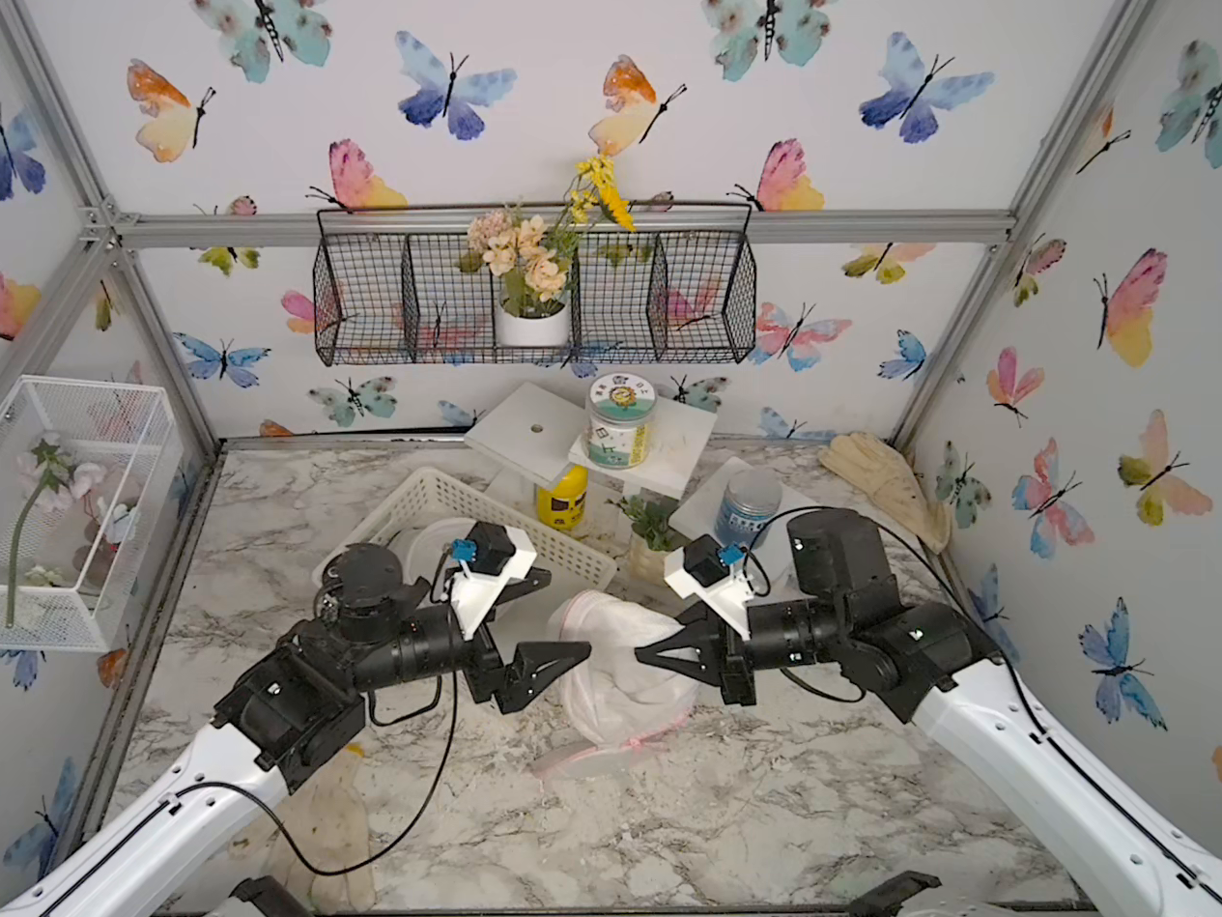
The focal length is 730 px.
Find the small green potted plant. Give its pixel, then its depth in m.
(650, 517), 1.009 m
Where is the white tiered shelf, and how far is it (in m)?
(536, 434), 1.033 m
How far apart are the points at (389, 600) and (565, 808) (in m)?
0.477
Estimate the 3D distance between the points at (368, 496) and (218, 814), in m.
0.747
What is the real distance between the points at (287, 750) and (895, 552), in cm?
95.0
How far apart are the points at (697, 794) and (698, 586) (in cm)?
39.0
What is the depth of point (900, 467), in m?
1.207
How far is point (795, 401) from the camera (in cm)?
119.4
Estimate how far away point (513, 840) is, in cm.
83.7
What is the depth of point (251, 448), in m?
1.259
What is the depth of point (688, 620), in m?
0.659
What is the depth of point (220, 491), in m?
1.176
